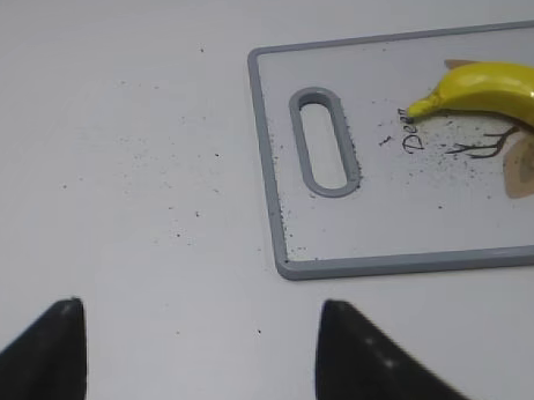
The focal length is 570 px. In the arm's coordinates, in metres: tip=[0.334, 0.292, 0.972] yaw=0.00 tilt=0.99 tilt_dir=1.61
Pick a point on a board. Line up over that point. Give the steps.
Board: pixel (360, 244)
Going straight down, the gripper lands: below the image
Gap right in the image ≈ 0.096 m
Gap up in the image ≈ 0.148 m
Image right, in the arm's axes = (cos(yaw), sin(yaw)) = (cos(0.00), sin(0.00)) = (1.000, 0.000)
Image up, in the arm's axes = (-sin(yaw), cos(yaw)) = (0.000, 1.000)
Move = gap right × image right + gap up × image up = 0.096 × (1.000, 0.000) + 0.148 × (0.000, 1.000) = (0.096, 0.148) m
New position = tip + move = (0.334, 0.292) + (0.096, 0.148) = (0.430, 0.440) m
Length of the move = √(0.096² + 0.148²) = 0.176 m
Lined up before the move (within 0.02 m)? 0.176 ≥ 0.02, so no
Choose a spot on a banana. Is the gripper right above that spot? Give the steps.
Banana: pixel (494, 88)
Going straight down, the gripper lands: below the image
Gap right in the image ≈ 0.202 m
Gap up in the image ≈ 0.260 m
Image right, in the arm's axes = (cos(yaw), sin(yaw)) = (cos(0.00), sin(0.00)) = (1.000, 0.000)
Image up, in the arm's axes = (-sin(yaw), cos(yaw)) = (0.000, 1.000)
Move = gap right × image right + gap up × image up = 0.202 × (1.000, 0.000) + 0.260 × (0.000, 1.000) = (0.202, 0.260) m
New position = tip + move = (0.334, 0.292) + (0.202, 0.260) = (0.536, 0.552) m
Length of the move = √(0.202² + 0.260²) = 0.329 m
Lined up (within 0.02 m)? 0.329 ≥ 0.02, so no
